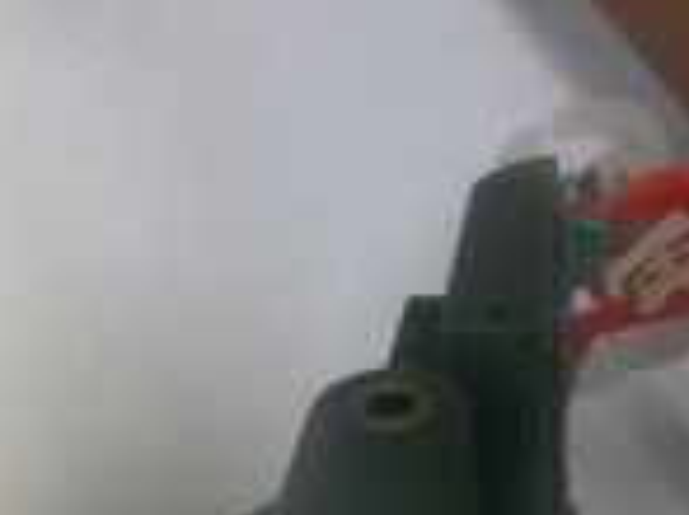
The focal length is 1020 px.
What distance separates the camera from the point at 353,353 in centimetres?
13.7

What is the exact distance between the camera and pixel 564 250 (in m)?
0.080

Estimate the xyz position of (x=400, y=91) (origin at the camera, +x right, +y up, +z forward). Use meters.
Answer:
(0.009, 0.026, 0.157)

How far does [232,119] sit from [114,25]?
1.20 inches

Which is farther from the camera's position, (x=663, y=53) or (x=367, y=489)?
(x=663, y=53)

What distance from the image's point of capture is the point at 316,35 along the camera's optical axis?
0.546 feet

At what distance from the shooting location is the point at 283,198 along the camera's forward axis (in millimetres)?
151

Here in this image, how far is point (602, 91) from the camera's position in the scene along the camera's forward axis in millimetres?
149

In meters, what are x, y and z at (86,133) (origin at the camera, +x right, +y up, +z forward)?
(-0.038, 0.019, 0.166)

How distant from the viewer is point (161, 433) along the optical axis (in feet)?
0.450

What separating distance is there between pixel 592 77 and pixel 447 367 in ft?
0.301

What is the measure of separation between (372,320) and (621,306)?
0.058m

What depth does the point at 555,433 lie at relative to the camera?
72 mm

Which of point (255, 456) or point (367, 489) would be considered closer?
point (367, 489)

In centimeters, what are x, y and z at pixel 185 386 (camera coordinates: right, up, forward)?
(-1.9, -1.6, 14.0)

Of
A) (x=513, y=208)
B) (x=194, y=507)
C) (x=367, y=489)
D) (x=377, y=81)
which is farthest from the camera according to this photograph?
(x=377, y=81)

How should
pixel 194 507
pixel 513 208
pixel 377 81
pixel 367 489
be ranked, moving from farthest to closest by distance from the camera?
pixel 377 81 > pixel 194 507 > pixel 513 208 > pixel 367 489

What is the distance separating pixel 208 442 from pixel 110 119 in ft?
0.188

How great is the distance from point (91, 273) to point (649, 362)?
0.289 feet

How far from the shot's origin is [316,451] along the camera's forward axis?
66 mm

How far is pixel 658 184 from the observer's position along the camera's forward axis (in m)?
0.078

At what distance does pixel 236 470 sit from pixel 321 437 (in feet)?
0.223

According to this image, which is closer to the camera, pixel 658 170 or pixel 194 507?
pixel 658 170
